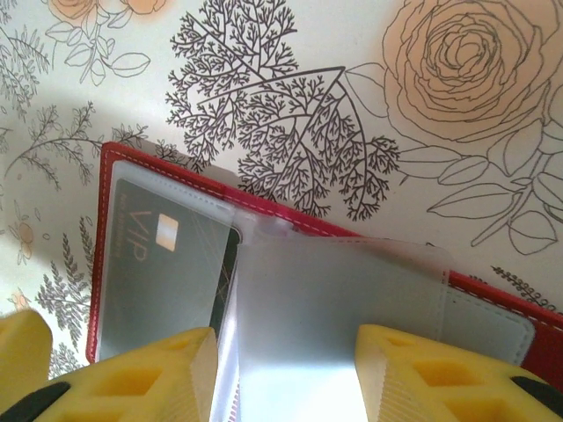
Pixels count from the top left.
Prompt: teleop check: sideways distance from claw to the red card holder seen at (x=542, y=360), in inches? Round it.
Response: right 2 in

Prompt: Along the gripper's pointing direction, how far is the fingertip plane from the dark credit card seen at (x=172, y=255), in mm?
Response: 27 mm

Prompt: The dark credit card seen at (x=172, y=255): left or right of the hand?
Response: left

